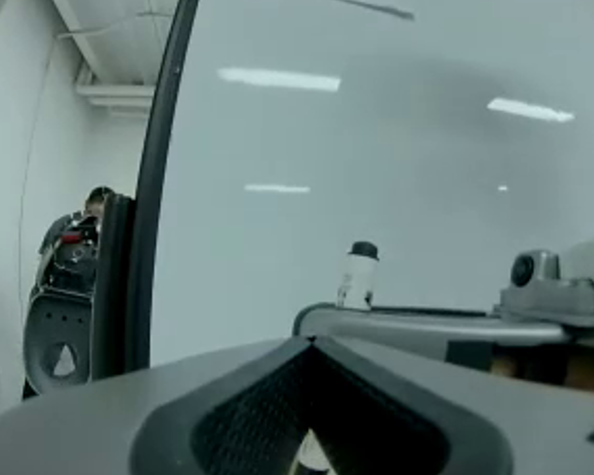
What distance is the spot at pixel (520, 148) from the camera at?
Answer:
27.9 centimeters
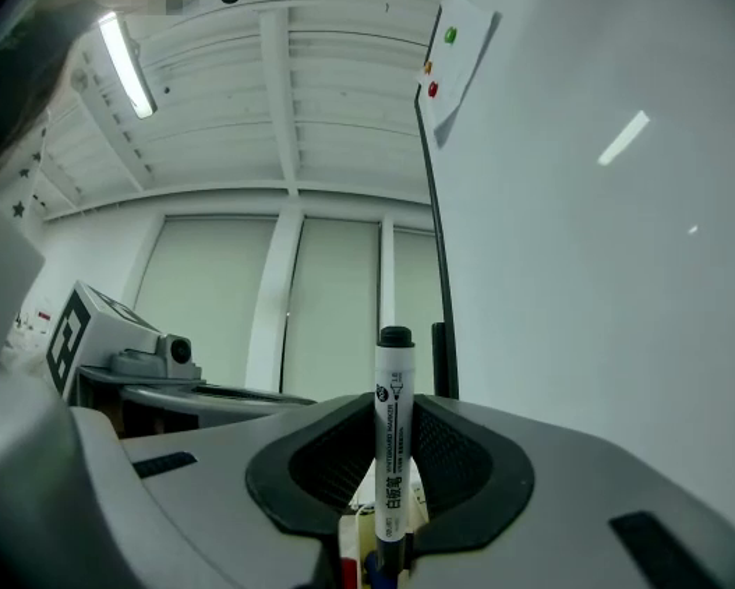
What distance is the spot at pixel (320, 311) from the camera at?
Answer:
173.2 centimeters
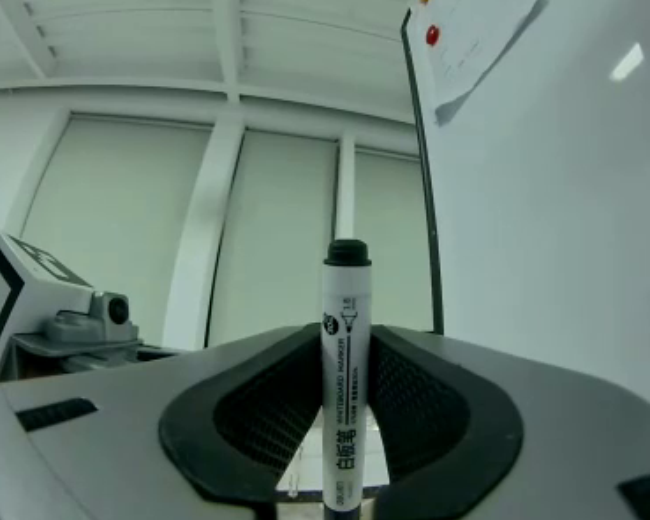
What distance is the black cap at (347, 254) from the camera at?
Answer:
10.1 centimeters
